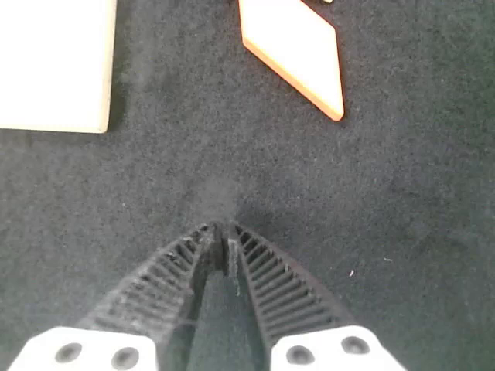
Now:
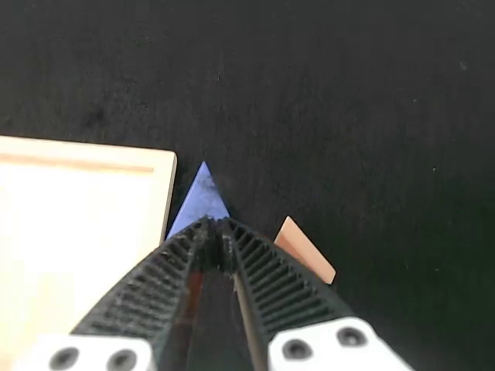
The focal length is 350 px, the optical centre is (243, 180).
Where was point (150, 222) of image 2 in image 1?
out of view
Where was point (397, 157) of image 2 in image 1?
out of view
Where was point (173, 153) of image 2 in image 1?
out of view
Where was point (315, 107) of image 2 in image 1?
out of view
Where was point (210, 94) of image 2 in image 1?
out of view
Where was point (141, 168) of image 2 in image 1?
out of view
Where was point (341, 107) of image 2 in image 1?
out of view
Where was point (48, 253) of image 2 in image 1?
out of view
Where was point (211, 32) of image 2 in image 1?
out of view
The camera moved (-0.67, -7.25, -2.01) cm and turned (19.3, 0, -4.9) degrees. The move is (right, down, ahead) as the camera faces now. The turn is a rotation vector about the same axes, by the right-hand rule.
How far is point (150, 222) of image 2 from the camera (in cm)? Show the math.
Match in image 1: out of view, so can't triangulate
Depth: about 18.2 cm
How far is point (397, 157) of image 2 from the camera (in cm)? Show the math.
Match in image 1: out of view, so can't triangulate
Depth: about 20.8 cm
